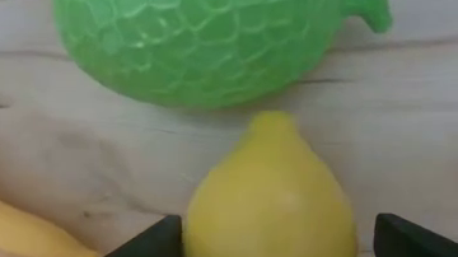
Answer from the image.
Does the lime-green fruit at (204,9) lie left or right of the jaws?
left
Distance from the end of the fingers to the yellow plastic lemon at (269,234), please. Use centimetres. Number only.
2.0
